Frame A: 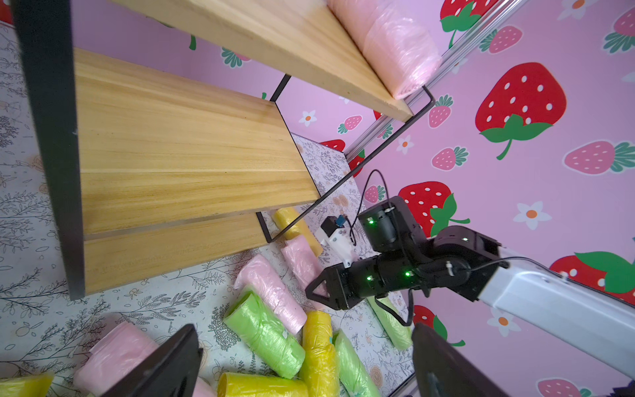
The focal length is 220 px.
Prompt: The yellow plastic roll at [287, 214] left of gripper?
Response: Yes.

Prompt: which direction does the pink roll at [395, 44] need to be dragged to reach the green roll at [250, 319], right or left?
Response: Left.

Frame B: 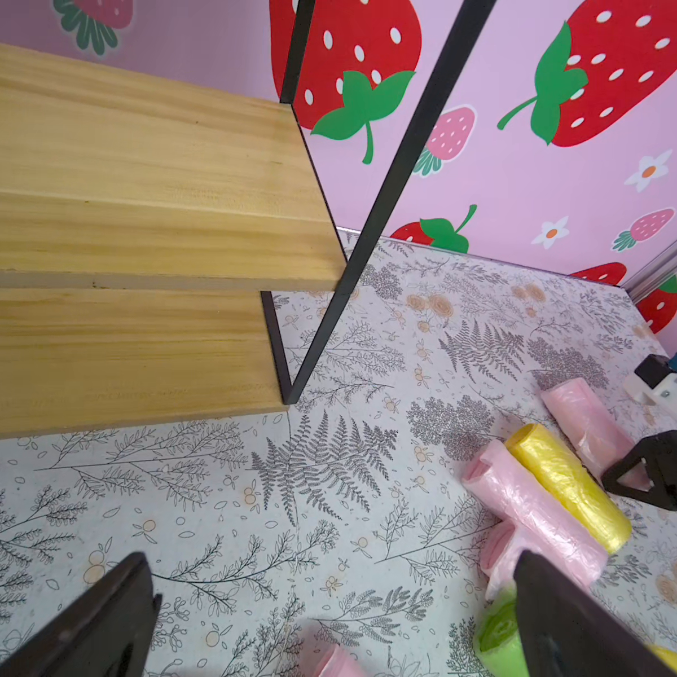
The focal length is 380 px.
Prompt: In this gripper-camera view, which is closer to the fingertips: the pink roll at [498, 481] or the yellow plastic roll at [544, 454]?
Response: The pink roll.

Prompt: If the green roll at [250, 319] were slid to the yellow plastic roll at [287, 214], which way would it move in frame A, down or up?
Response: Up.

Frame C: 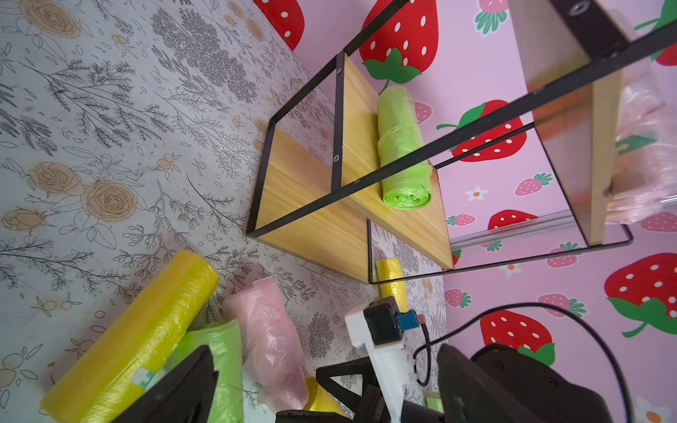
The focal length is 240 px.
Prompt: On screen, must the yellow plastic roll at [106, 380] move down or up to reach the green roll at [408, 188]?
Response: Up.

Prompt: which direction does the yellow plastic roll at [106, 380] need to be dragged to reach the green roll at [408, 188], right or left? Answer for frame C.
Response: Right.

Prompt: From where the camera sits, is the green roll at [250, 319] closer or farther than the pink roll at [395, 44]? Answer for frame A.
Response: Farther.

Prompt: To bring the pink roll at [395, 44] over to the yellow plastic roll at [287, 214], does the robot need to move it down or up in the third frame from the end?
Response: Down.

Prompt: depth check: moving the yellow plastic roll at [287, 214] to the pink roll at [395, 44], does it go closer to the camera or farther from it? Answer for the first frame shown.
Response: Closer.

